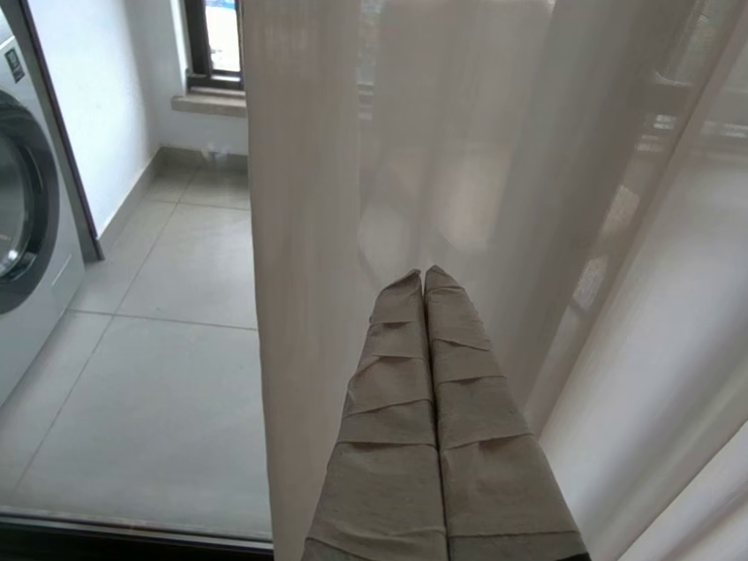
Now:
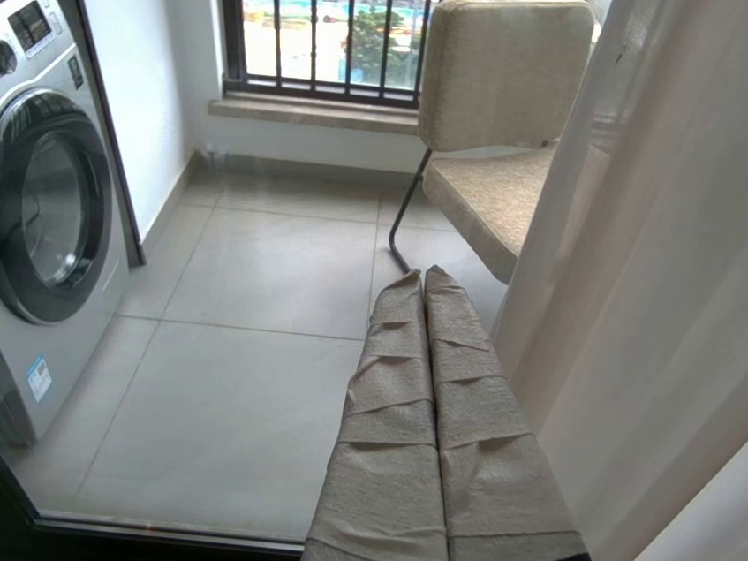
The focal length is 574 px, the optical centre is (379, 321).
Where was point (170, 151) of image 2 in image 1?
[132, 147]
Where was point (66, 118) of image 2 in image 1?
[2, 112]
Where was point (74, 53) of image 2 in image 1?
[13, 46]
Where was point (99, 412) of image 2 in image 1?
[45, 407]
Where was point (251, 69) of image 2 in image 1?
[216, 65]
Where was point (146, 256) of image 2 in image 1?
[104, 252]
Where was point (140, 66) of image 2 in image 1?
[94, 61]
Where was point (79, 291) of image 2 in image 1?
[21, 286]
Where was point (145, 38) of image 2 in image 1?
[99, 33]
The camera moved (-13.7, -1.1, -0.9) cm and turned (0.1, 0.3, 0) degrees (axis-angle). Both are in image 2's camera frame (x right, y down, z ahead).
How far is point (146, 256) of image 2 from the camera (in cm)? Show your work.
Match in image 1: (104, 252)
Lens distortion: small
With the camera's turn undone = (104, 252) rotated by (-0.1, -0.3, 0) degrees = (100, 253)
Disparity in x = 100 - 146 = -46 px
Pixels from centre = 100 - 379 = -279 px
Depth = (focal length * move right - pixels from centre * move ahead) / disparity = (574 * (-13.7) - (-279) * (-0.9)) / (-46) = (-7863.8 - 251.1) / (-46) = -8114.9 / (-46) = 176.4 cm
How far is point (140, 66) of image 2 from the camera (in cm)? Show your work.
Match in image 1: (94, 61)
Lens distortion: small
With the camera's turn undone = (94, 61) rotated by (-0.1, -0.3, 0) degrees = (90, 62)
Disparity in x = 90 - 140 = -50 px
Pixels from centre = 90 - 379 = -289 px
Depth = (focal length * move right - pixels from centre * move ahead) / disparity = (574 * (-13.7) - (-289) * (-0.9)) / (-50) = (-7863.8 - 260.1) / (-50) = -8123.9 / (-50) = 162.5 cm
